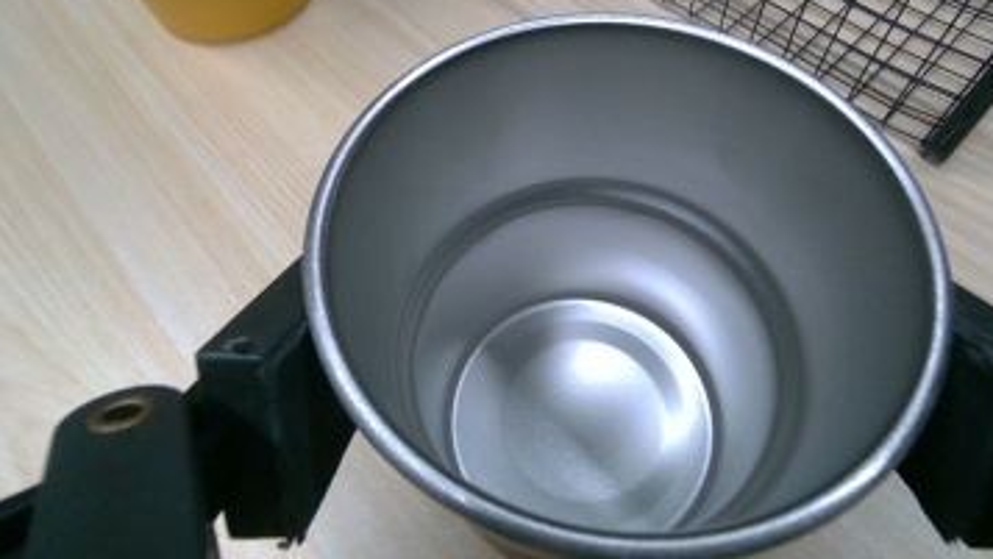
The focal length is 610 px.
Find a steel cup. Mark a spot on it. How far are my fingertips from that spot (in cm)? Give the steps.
Where the fingertips would meet: at (589, 260), depth ≈ 11.2 cm
Steel cup: at (627, 279), depth ≈ 12.1 cm
Ahead = object depth − fingertip depth = 12.1 − 11.2 = 0.9 cm
Right of the fingertips ≈ 0.8 cm
Down from the fingertips ≈ 0.4 cm
Distance = √(ahead² + right² + down²) = √(0.9² + 0.8² + 0.4²) = 1.3 cm
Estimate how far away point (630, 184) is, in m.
0.107
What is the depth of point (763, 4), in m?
0.229
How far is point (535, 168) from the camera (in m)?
0.102
